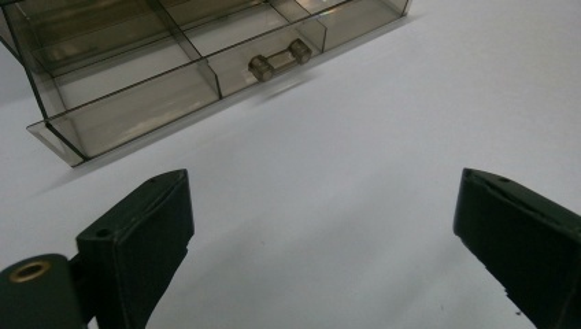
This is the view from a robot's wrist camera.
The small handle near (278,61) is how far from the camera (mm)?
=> 163 mm
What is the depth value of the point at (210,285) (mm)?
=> 118 mm
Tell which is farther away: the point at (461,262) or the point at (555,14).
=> the point at (555,14)
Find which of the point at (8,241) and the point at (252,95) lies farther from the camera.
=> the point at (252,95)
